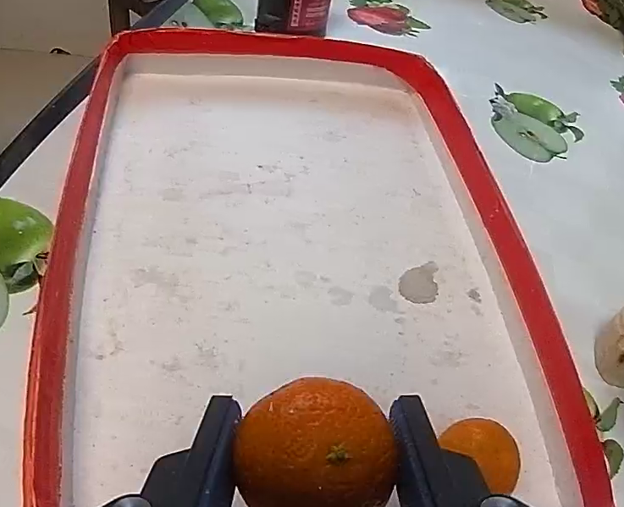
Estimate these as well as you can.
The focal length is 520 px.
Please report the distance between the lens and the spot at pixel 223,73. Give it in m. 0.315
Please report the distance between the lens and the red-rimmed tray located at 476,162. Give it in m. 0.272
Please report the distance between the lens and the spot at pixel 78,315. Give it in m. 0.200
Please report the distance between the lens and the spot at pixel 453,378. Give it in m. 0.212
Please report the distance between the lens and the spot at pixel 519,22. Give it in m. 0.488
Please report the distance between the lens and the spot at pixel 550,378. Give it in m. 0.203
